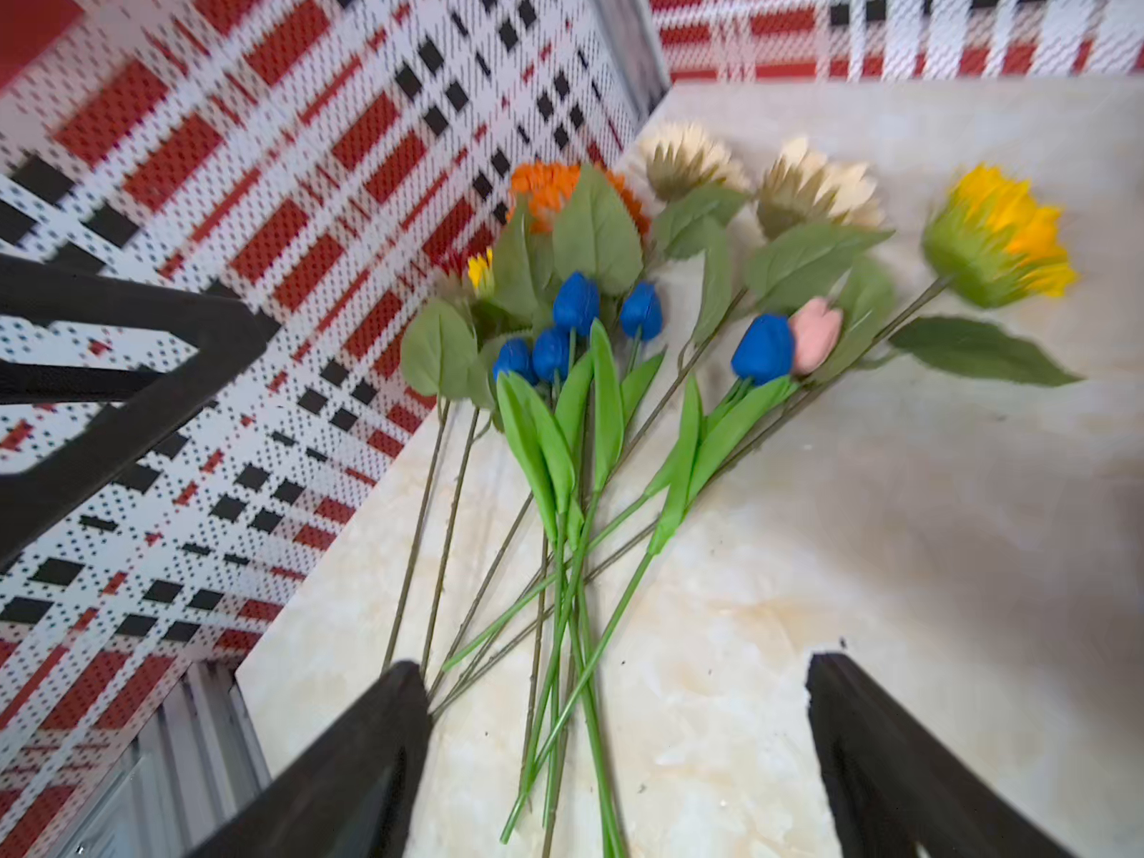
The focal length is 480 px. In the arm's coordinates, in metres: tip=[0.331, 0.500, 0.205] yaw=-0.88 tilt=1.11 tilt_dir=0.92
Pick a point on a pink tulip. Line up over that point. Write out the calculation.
Pink tulip: pixel (816, 323)
Spot straight below the gripper: (776, 741)
Error right in the picture ≈ 0.067 m
Error up in the picture ≈ 0.202 m
Picture right, in the arm's axes = (cos(yaw), sin(yaw)) = (cos(-0.88), sin(-0.88)) = (0.637, -0.771)
Picture up, in the arm's axes = (-sin(yaw), cos(yaw)) = (0.771, 0.637)
Move = error right × picture right + error up × picture up = 0.067 × (0.637, -0.771) + 0.202 × (0.771, 0.637) = (0.198, 0.077) m
Goal = tip + move = (0.331, 0.500) + (0.198, 0.077) = (0.529, 0.577) m
Distance to move = √(0.198² + 0.077²) = 0.212 m
Lined up before moving (within 0.02 m)? 0.212 ≥ 0.02, so no
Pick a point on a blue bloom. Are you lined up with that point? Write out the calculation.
Blue bloom: pixel (763, 355)
Spot straight below the gripper: (776, 741)
Error right in the picture ≈ 0.033 m, ignoring height (the point only appears left of the landing spot because of the viewpoint)
Error up in the picture ≈ 0.179 m
Picture right, in the arm's axes = (cos(yaw), sin(yaw)) = (cos(-0.88), sin(-0.88)) = (0.637, -0.771)
Picture up, in the arm's axes = (-sin(yaw), cos(yaw)) = (0.771, 0.637)
Move = error right × picture right + error up × picture up = 0.033 × (0.637, -0.771) + 0.179 × (0.771, 0.637) = (0.159, 0.089) m
Goal = tip + move = (0.331, 0.500) + (0.159, 0.089) = (0.490, 0.589) m
Distance to move = √(0.159² + 0.089²) = 0.182 m
Lined up (within 0.02 m)? 0.182 ≥ 0.02, so no
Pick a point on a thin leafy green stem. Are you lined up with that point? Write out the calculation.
Thin leafy green stem: pixel (445, 403)
Spot straight below the gripper: (776, 741)
Error right in the picture ≈ -0.252 m
Error up in the picture ≈ 0.252 m
Picture right, in the arm's axes = (cos(yaw), sin(yaw)) = (cos(-0.88), sin(-0.88)) = (0.637, -0.771)
Picture up, in the arm's axes = (-sin(yaw), cos(yaw)) = (0.771, 0.637)
Move = error right × picture right + error up × picture up = -0.252 × (0.637, -0.771) + 0.252 × (0.771, 0.637) = (0.034, 0.355) m
Goal = tip + move = (0.331, 0.500) + (0.034, 0.355) = (0.365, 0.855) m
Distance to move = √(0.034² + 0.355²) = 0.357 m
Lined up (within 0.02 m)? 0.357 ≥ 0.02, so no
